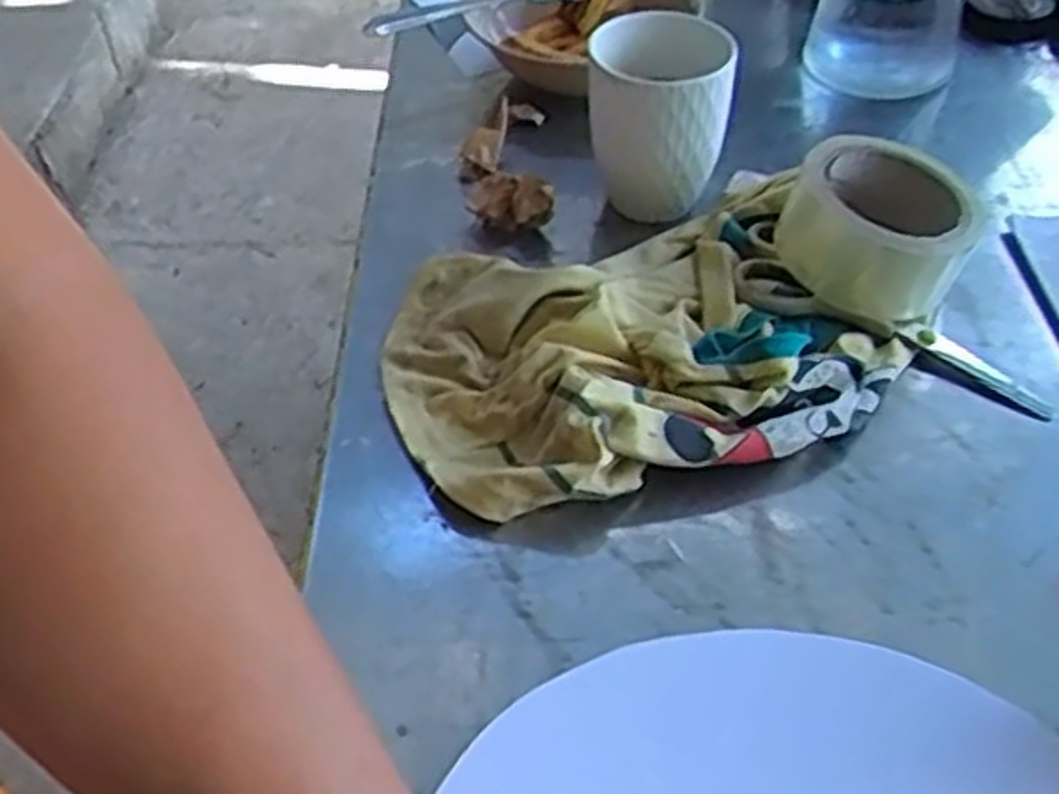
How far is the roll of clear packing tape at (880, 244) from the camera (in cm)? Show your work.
Edges: (796, 169), (963, 265)
Physical size: about 10.9 cm
Size in the image = sqrt((963 - 796)^2 + (265 - 169)^2) = 193 px
Focal length: about 1120 px
Depth = focal length * physical size / size in the image = 1120 * 10.9 / 193 = 63.3 cm
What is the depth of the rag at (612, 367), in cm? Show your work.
Edges: (413, 460), (901, 340)
Physical size: about 26.8 cm
Size in the image = sqrt((901 - 413)^2 + (460 - 340)^2) = 503 px
Depth = focal length * physical size / size in the image = 1120 * 26.8 / 503 = 59.7 cm
